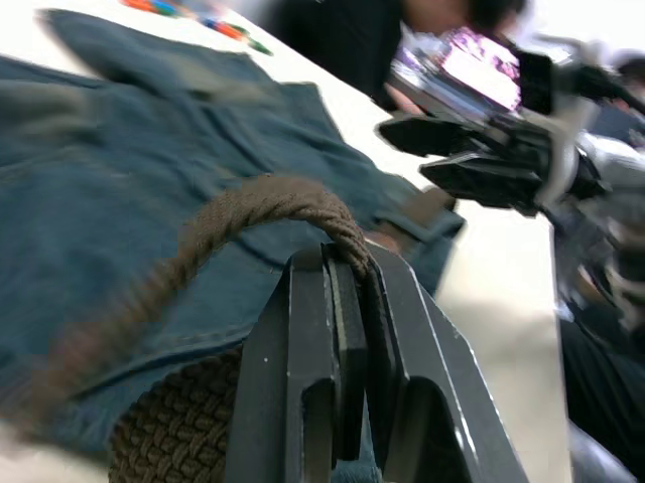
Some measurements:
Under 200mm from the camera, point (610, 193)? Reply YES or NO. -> NO
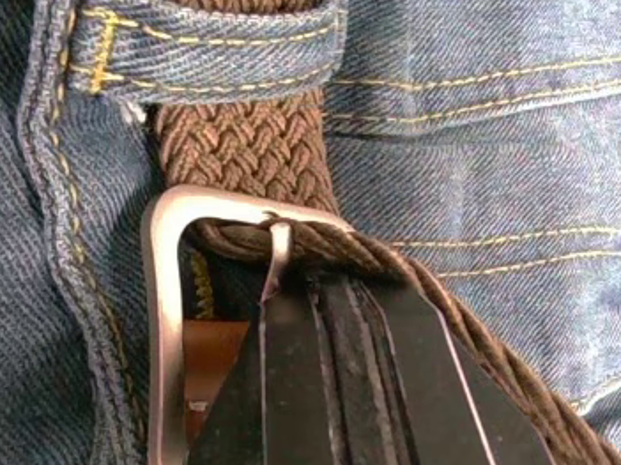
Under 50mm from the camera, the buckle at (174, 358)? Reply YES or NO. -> NO
